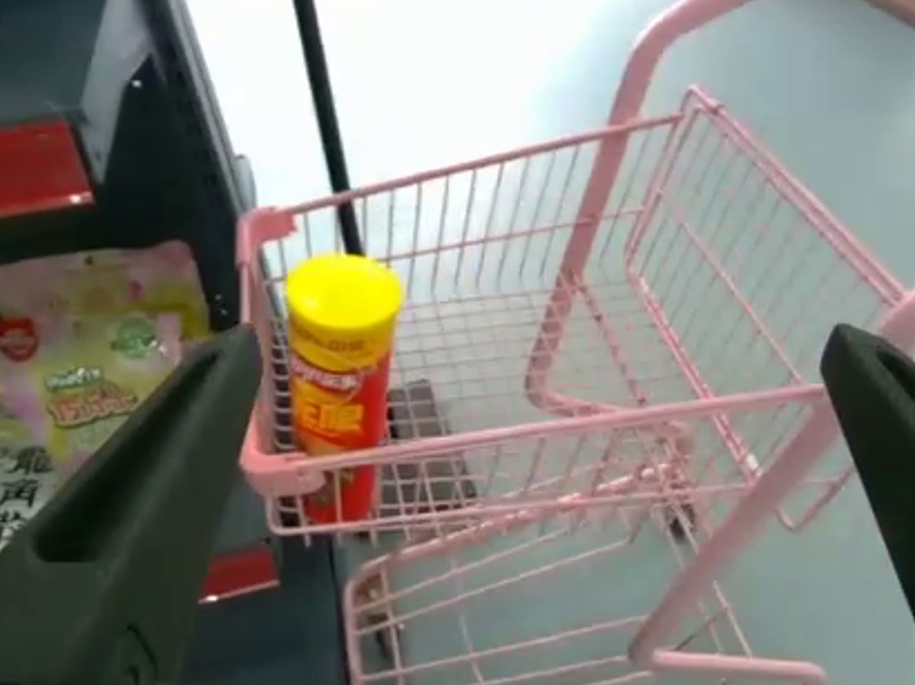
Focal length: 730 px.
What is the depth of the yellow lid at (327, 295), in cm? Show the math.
Real span ≈ 6.7 cm
Opposite edges: (286, 295), (402, 295)
Apparent span = 402 - 286 = 116 px
Distance from the camera = focal length * real span / apparent span = 730 * 6.7 / 116 = 42.2 cm
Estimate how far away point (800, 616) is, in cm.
117.8
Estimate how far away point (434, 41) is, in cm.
261.8
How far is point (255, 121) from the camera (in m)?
2.140
